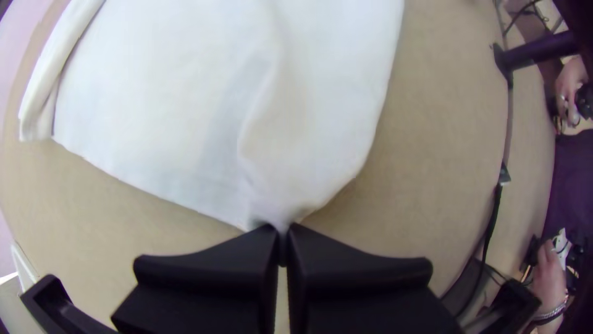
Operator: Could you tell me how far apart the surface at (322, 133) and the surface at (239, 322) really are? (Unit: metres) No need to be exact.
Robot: 0.12 meters
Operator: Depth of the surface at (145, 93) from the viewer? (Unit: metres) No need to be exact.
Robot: 0.12 meters
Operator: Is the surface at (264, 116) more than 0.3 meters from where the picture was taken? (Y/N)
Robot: N
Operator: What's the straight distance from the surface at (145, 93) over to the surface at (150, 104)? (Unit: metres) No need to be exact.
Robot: 0.01 meters
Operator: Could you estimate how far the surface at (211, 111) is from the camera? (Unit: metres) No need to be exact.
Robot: 0.13 meters
